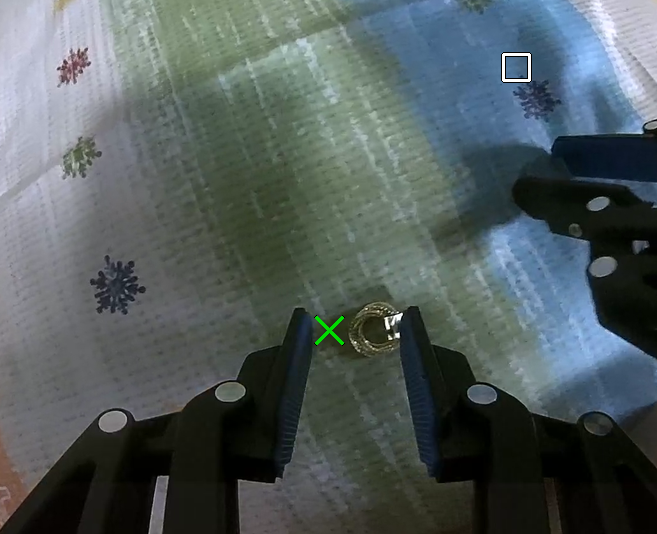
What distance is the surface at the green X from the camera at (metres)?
about 0.135 m
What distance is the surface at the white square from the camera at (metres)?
about 0.142 m
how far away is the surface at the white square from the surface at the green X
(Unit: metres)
about 0.136 m
